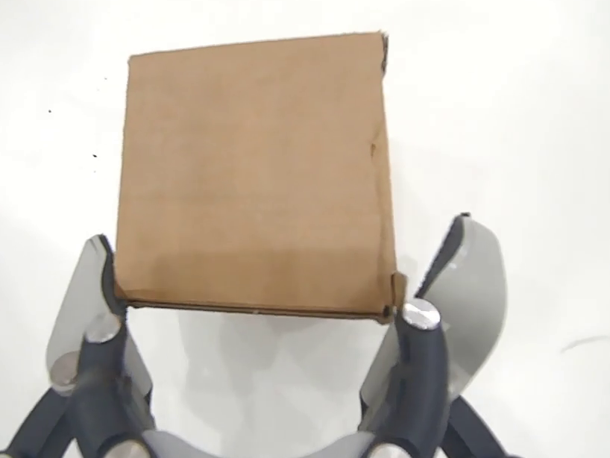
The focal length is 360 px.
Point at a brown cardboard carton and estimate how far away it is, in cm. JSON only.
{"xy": [258, 194], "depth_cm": 10.1}
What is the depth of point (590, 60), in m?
0.171
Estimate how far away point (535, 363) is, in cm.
15.9
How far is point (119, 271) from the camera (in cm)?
10.6
